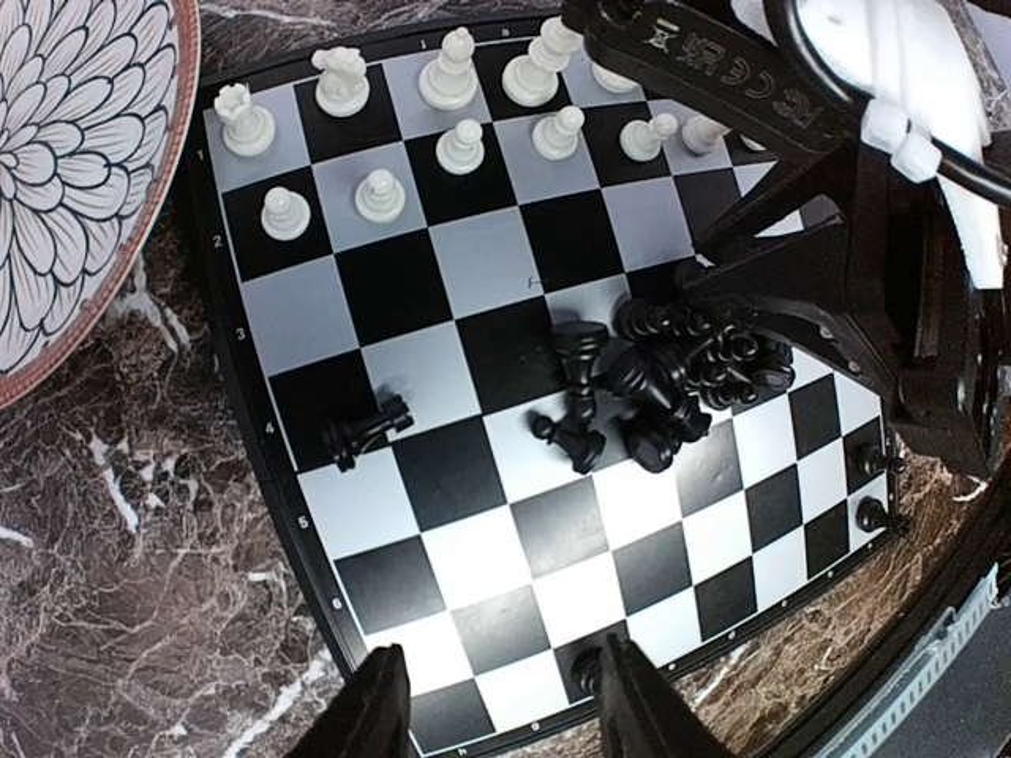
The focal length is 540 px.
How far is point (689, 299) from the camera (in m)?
0.180
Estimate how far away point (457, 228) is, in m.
0.173
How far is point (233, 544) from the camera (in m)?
0.179
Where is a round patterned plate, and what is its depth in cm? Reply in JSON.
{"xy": [97, 71], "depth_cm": 14.6}
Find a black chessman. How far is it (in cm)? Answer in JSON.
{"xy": [345, 438], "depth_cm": 15.8}
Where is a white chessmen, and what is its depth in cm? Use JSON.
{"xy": [250, 130], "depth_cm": 14.7}
